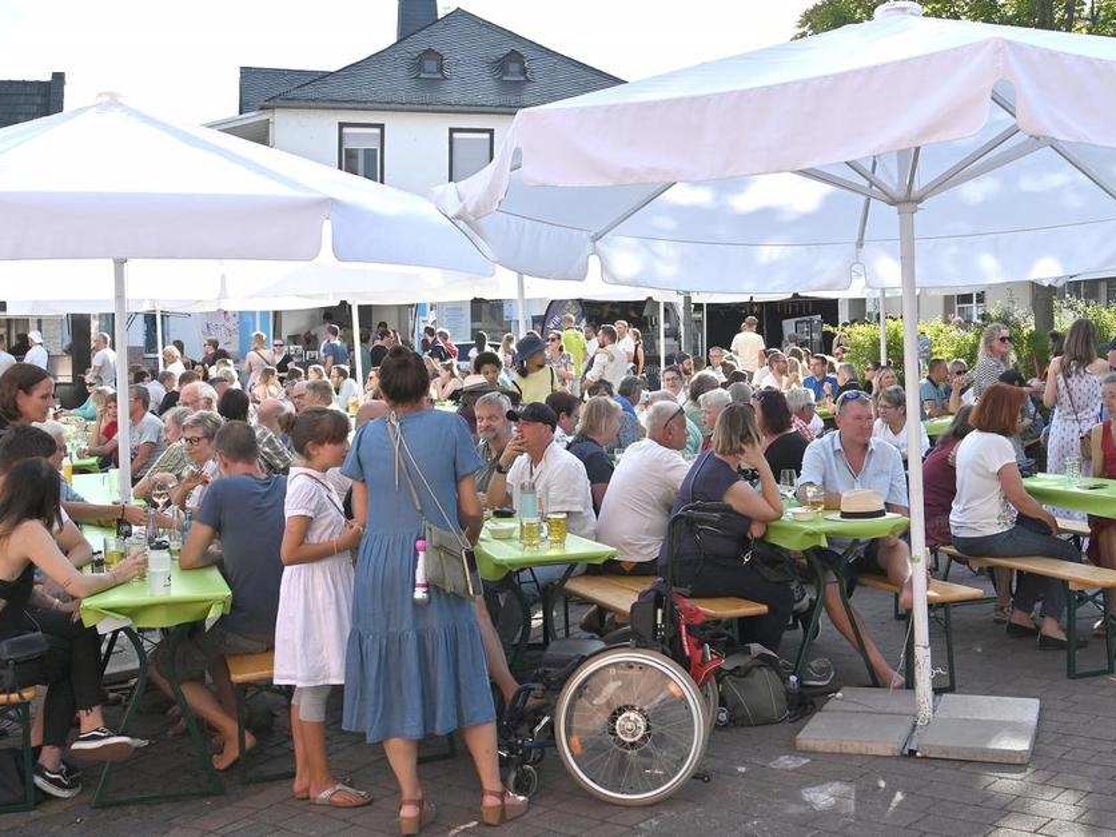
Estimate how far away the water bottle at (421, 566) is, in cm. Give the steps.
Edges: (423, 538), (420, 603)
Actual size ≈ 21.6 cm
Size in the image = sqrt((423 - 420)^2 + (603 - 538)^2) = 65 px
Focal length ≈ 1450 px
Distance from the camera = focal length * actual size / size in the image = 1450 * 21.6 / 65 = 481.8 cm
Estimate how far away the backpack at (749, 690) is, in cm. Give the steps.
Edges: (754, 645), (754, 726)
Actual size ≈ 33.6 cm
Size in the image = 726 - 645 = 81 px
Distance from the camera = focal length * actual size / size in the image = 1450 * 33.6 / 81 = 601.5 cm
